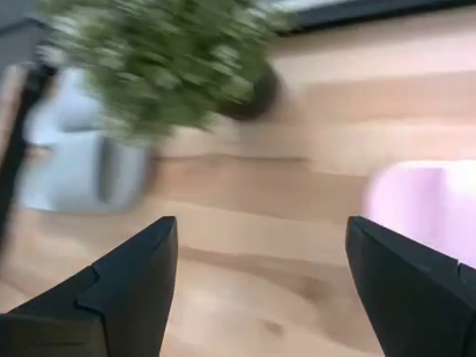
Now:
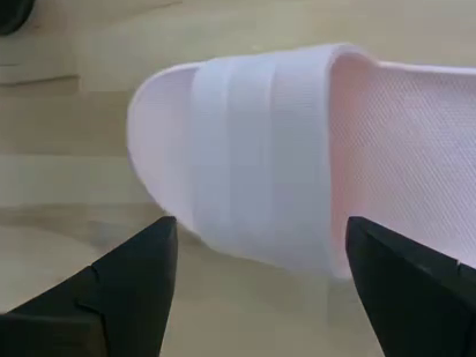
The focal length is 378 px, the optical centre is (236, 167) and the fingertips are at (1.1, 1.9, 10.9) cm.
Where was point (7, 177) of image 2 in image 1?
[231, 229]
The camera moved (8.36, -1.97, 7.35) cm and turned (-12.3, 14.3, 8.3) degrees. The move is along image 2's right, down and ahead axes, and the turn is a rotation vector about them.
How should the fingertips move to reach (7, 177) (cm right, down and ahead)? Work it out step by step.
Match in image 1: (231, 229)
Lens distortion: small
With the camera's turn undone = (231, 229) rotated by (12.3, -14.3, -8.3) degrees = (138, 155)
Shift in x = 138 − 7 = 131 px
Pixels from centre = 138 − 236 = -98 px
Depth = (focal length × move right − pixels from centre × move ahead) ÷ shift = (378 × 8.36 − (-98) × 7.35) ÷ 131 = (3160.08 − (-720.3)) ÷ 131 = 3880.38 ÷ 131 = 29.6 cm
Right of the camera ≈ -18.1 cm
Down from the camera ≈ 0.8 cm
From the fingertips = (right, down, depth) − fingertips = (-18.1, 0.8, 29.6) − (1.1, 1.9, 10.9) = (-19.2, -1.1, 18.7) cm
Is that point where the fingertips would close? no
